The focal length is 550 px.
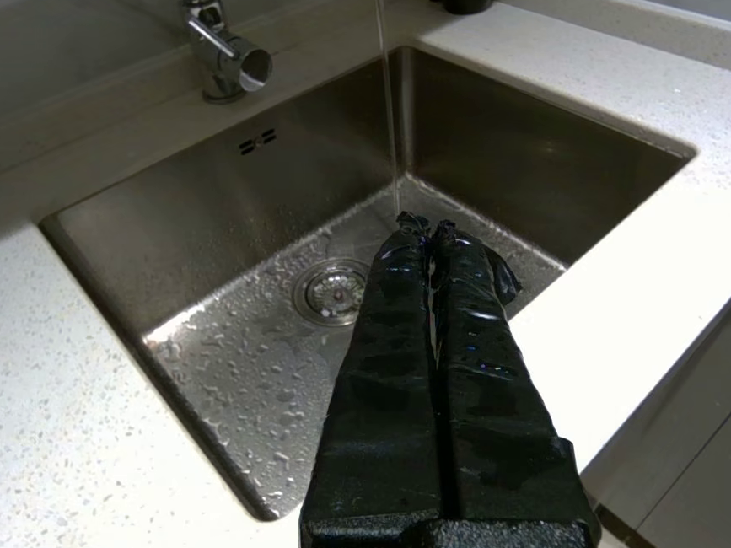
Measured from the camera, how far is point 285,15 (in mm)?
690

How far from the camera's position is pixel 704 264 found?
427mm

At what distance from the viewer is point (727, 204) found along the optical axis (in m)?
0.470

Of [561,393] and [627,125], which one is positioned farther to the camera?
[627,125]

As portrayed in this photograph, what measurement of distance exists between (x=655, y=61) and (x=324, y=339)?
1.632 feet

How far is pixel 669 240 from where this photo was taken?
0.446 m

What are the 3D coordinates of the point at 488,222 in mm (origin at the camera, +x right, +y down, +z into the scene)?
(167, -69, 733)

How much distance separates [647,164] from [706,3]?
209 millimetres

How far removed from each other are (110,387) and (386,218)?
0.469 meters

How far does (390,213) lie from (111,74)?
377 mm

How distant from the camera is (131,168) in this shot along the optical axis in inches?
21.47

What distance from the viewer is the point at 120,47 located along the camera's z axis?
0.582 meters

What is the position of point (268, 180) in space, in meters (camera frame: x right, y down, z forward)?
(-0.111, -0.109, 0.645)

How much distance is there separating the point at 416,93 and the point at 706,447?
0.590 m

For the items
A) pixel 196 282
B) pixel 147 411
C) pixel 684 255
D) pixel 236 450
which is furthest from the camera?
pixel 196 282

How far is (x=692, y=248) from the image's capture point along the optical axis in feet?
1.440

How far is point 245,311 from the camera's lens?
651 millimetres

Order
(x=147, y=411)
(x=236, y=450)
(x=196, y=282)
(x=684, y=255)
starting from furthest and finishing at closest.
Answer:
(x=196, y=282) → (x=236, y=450) → (x=684, y=255) → (x=147, y=411)

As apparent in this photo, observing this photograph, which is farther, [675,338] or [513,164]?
[513,164]

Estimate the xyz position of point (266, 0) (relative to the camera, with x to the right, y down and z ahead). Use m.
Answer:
(-0.118, -0.330, 0.667)

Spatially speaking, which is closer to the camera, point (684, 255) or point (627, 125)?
point (684, 255)

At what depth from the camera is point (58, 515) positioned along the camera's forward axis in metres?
0.306

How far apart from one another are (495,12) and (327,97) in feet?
0.921
